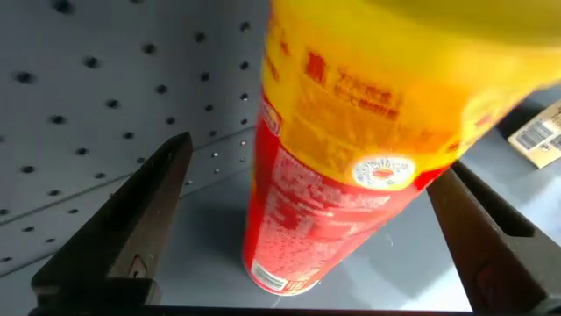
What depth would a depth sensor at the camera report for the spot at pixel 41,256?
7 in
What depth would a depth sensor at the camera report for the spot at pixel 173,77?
6 in
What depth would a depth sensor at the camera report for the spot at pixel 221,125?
8 in
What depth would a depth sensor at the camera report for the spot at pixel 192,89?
6 in
